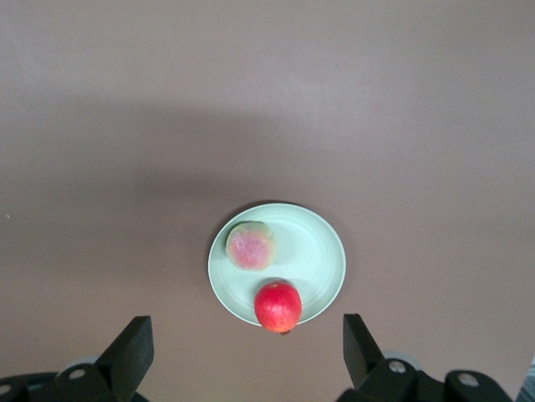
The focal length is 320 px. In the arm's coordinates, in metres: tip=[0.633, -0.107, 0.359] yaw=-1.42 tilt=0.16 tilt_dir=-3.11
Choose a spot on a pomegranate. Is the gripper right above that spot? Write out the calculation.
Pomegranate: pixel (277, 301)
Where the gripper would land: (264, 178)
Gap right in the image ≈ 0.018 m
Gap up in the image ≈ -0.185 m
Image right, in the arm's axes = (cos(yaw), sin(yaw)) = (cos(-1.42), sin(-1.42)) = (0.150, -0.989)
Image up, in the arm's axes = (-sin(yaw), cos(yaw)) = (0.989, 0.150)
Move = gap right × image right + gap up × image up = 0.018 × (0.150, -0.989) + (-0.185) × (0.989, 0.150) = (-0.180, -0.046) m
Target = tip + move = (0.633, -0.107) + (-0.180, -0.046) = (0.453, -0.153) m
Distance to move = √((-0.180)² + (-0.046)²) = 0.186 m
Lined up (within 0.02 m)? 0.186 ≥ 0.02, so no
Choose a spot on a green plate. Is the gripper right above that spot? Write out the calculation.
Green plate: pixel (309, 261)
Where the gripper would land: (264, 178)
Gap right in the image ≈ 0.074 m
Gap up in the image ≈ -0.144 m
Image right, in the arm's axes = (cos(yaw), sin(yaw)) = (cos(-1.42), sin(-1.42)) = (0.150, -0.989)
Image up, in the arm's axes = (-sin(yaw), cos(yaw)) = (0.989, 0.150)
Move = gap right × image right + gap up × image up = 0.074 × (0.150, -0.989) + (-0.144) × (0.989, 0.150) = (-0.131, -0.095) m
Target = tip + move = (0.633, -0.107) + (-0.131, -0.095) = (0.502, -0.202) m
Distance to move = √((-0.131)² + (-0.095)²) = 0.162 m
Lined up (within 0.02 m)? 0.162 ≥ 0.02, so no
